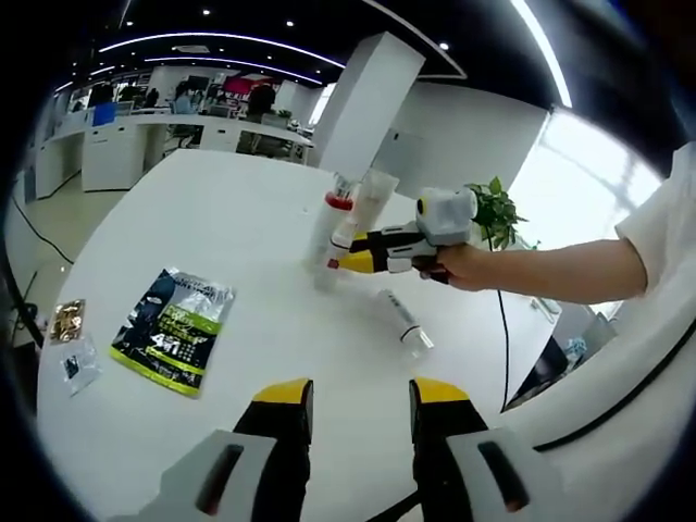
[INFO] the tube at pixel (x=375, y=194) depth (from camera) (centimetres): 33.1
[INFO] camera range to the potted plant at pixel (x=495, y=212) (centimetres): 86.3
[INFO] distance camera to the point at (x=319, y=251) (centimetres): 34.9
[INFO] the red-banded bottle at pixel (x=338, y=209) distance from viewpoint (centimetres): 31.5
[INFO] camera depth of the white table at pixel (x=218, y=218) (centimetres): 38.2
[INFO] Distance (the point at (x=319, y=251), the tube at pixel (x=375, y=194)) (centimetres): 12.3
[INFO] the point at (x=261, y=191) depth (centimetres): 56.3
